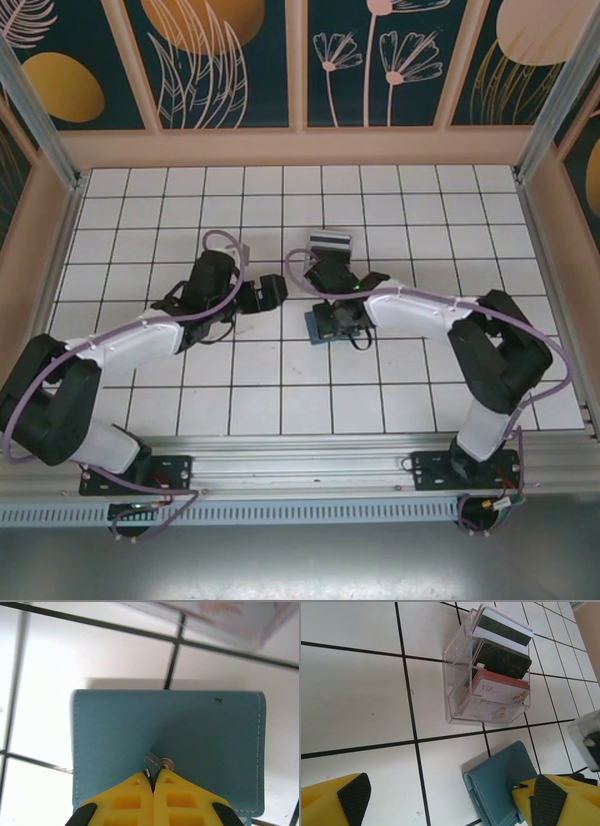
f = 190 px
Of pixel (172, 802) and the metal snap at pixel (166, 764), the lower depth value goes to pixel (172, 802).
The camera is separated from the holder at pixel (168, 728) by 4 inches.
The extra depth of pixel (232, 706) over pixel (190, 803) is 1 inch.
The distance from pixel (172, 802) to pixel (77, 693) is 3 inches.
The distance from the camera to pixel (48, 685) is 5 inches.
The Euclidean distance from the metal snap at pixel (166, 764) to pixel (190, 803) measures 1 inch.
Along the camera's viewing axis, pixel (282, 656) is 4 inches out.
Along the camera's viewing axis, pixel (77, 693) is 4 inches out.
